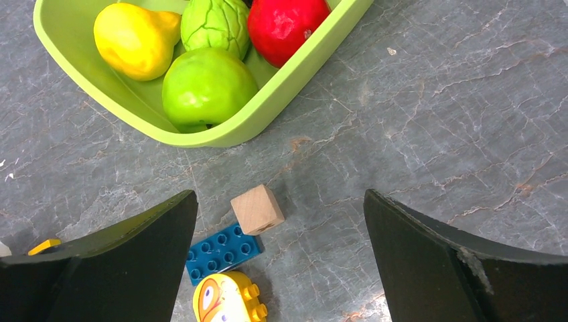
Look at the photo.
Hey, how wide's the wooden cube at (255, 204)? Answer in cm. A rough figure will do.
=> approx. 3 cm
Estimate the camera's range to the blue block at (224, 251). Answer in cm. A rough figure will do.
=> approx. 24 cm
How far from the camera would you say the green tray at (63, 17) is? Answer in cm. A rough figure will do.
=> approx. 29 cm
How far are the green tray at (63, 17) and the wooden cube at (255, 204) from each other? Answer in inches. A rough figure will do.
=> approx. 11 in
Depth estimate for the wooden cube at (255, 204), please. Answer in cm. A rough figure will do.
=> approx. 23 cm
